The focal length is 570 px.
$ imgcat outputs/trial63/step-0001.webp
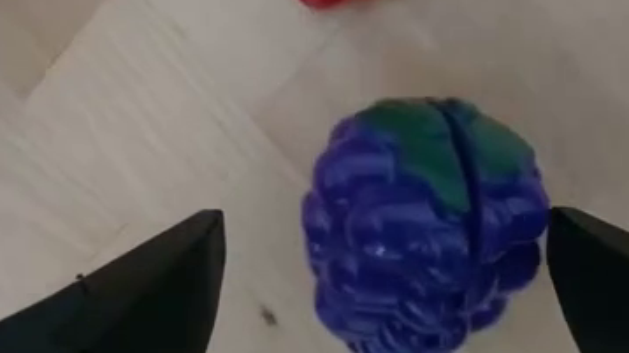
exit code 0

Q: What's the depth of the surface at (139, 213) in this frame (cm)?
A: 16.5 cm.
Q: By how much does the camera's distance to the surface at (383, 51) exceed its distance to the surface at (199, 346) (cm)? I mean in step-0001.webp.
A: 5.0 cm.
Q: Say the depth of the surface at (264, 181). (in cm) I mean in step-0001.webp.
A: 15.4 cm.
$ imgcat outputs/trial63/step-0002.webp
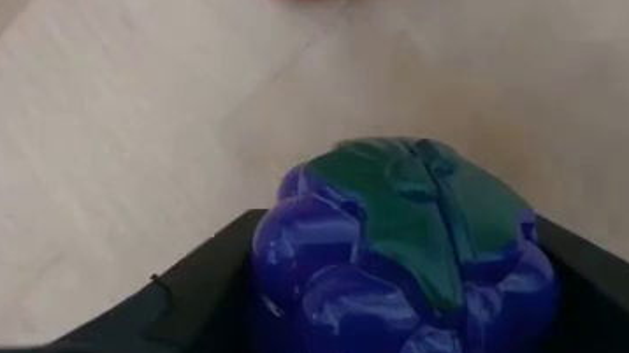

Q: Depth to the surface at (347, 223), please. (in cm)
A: 9.0 cm.
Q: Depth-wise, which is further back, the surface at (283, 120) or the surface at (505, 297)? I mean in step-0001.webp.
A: The surface at (283, 120).
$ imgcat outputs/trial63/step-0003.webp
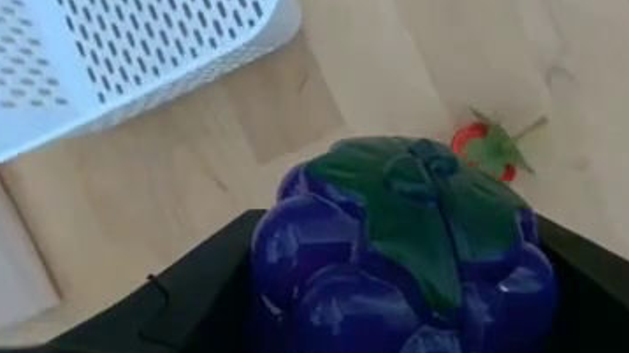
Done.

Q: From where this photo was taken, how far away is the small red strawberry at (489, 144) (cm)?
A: 25.8 cm.
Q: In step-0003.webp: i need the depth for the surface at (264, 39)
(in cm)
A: 22.9 cm.
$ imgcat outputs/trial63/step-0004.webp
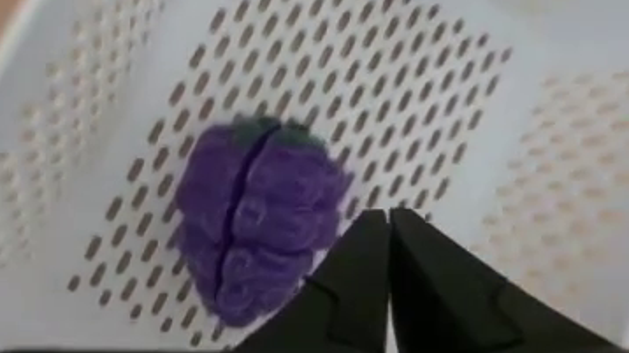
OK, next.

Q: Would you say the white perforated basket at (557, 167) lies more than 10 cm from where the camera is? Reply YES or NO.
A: YES.
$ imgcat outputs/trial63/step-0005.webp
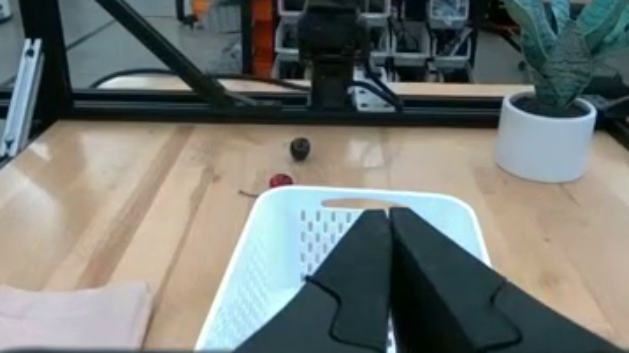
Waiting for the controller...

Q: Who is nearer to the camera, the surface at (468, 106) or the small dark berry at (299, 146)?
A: The small dark berry at (299, 146).
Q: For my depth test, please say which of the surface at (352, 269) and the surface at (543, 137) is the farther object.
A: The surface at (543, 137).
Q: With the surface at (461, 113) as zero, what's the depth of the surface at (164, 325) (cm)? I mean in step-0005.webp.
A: -34.4 cm.
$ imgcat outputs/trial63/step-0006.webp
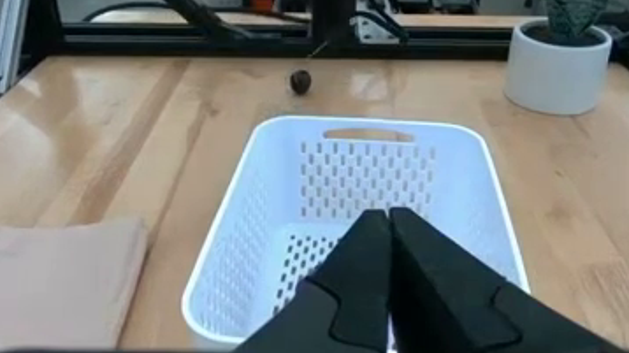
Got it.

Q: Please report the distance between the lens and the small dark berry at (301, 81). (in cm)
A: 63.6 cm.
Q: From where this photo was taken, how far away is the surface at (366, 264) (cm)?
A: 7.9 cm.
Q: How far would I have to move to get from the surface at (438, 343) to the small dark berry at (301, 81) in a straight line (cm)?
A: 58.0 cm.
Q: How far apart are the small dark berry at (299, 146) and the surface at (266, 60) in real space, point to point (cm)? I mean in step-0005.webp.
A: 257.3 cm.
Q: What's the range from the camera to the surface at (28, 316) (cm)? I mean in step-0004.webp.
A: 18.3 cm.
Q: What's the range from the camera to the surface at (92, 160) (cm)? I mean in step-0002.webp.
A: 13.4 cm.
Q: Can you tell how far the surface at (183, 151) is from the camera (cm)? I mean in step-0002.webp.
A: 12.9 cm.
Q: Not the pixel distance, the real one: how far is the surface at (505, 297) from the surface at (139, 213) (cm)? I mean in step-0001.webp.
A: 10.1 cm.
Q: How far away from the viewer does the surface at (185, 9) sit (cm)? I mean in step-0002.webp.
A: 12.3 cm.
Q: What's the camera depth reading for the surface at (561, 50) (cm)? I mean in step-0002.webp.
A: 11.0 cm.
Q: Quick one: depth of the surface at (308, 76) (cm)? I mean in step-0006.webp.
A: 64.1 cm.
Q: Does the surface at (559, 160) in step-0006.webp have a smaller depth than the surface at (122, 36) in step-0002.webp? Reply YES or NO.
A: NO.
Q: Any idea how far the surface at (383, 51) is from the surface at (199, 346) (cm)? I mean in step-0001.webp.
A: 8.5 cm.
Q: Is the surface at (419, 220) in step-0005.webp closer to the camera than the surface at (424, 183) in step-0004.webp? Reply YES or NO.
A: YES.
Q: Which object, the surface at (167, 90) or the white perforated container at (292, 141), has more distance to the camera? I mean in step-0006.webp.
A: The surface at (167, 90).
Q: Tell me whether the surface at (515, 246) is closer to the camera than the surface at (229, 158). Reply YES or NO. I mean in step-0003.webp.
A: YES.
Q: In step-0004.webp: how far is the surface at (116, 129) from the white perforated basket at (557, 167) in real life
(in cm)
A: 14.8 cm.
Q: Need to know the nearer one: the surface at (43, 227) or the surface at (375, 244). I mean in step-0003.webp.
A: The surface at (375, 244).
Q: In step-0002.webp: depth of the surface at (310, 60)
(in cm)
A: 12.0 cm.
